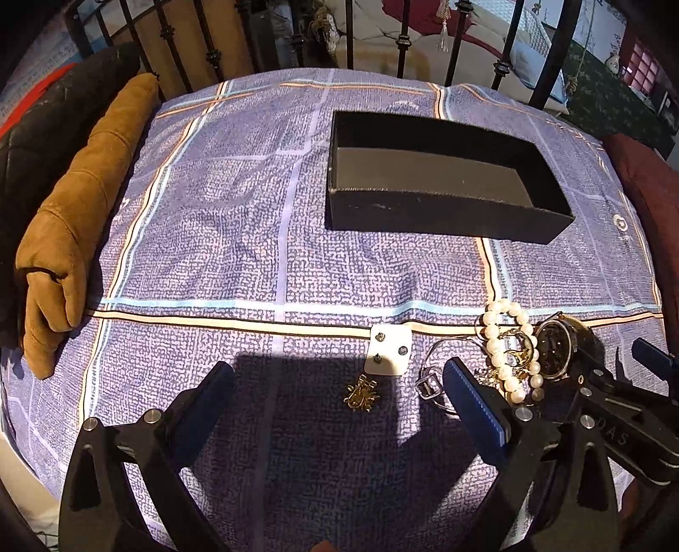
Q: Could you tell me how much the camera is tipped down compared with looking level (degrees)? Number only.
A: 62
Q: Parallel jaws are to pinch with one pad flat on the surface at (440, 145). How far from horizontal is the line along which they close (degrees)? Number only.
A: 4
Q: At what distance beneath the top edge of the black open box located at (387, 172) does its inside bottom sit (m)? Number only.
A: 0.040
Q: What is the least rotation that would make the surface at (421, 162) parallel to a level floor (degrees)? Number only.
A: 6
